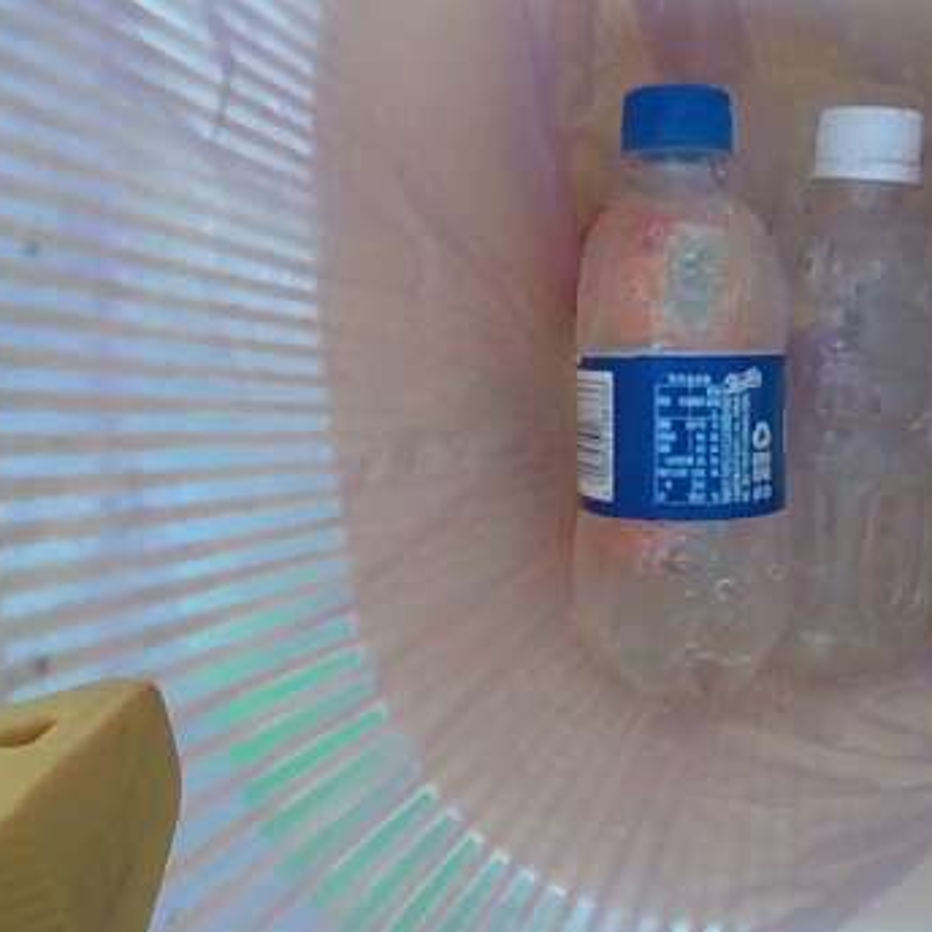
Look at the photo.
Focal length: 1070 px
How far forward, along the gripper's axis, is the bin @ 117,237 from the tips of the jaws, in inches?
Roughly 2.8 in ahead of the tips.
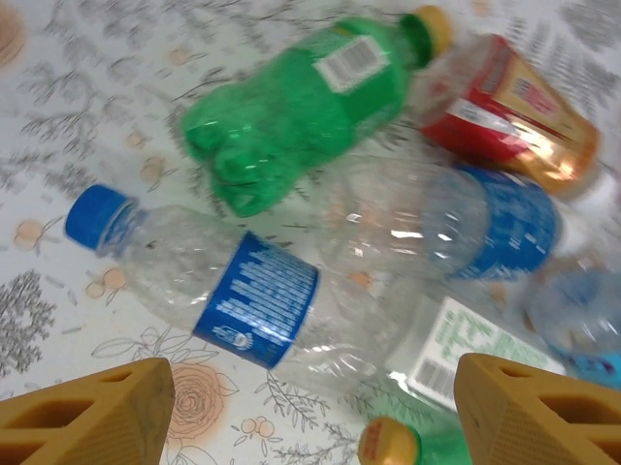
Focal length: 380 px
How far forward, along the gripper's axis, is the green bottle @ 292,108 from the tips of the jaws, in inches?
Roughly 4.4 in ahead of the tips.
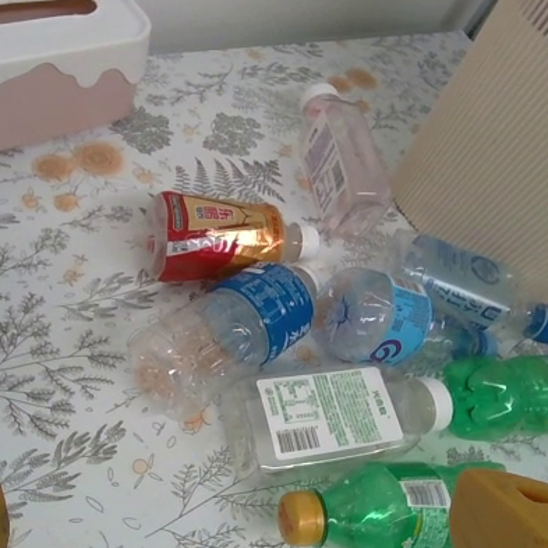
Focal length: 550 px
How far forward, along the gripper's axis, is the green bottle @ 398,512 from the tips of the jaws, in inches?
Roughly 6.3 in ahead of the tips.
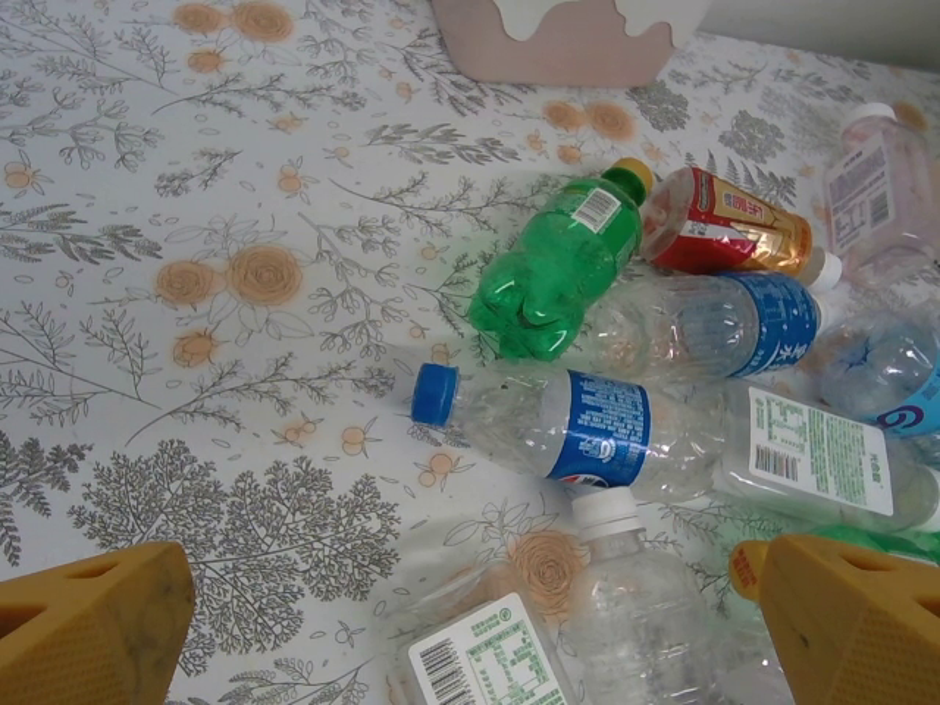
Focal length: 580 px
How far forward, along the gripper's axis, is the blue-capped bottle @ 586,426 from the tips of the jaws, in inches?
Roughly 6.5 in ahead of the tips.
